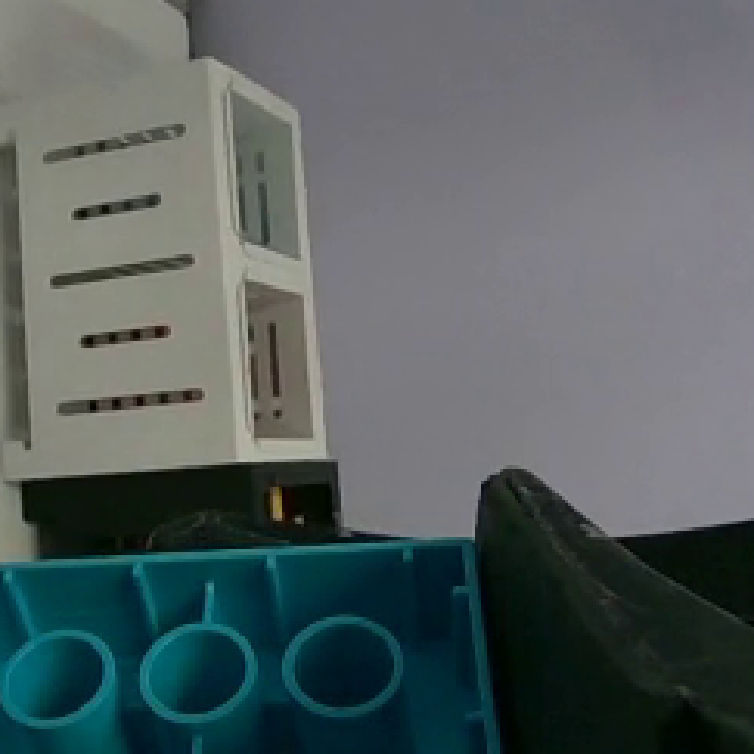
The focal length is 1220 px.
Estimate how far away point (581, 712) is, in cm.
9.5
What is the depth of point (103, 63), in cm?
72.3
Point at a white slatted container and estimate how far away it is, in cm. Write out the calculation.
Pixel: (166, 252)
Opposite edges: (136, 81), (165, 467)
Size in the image = √((165 − 136)² + (467 − 81)²) = 387 px
Real size ≈ 18.2 cm
Depth = focal length × real size ÷ size in the image = 1220 × 18.2 ÷ 387 = 57.4 cm
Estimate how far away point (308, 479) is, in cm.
60.6
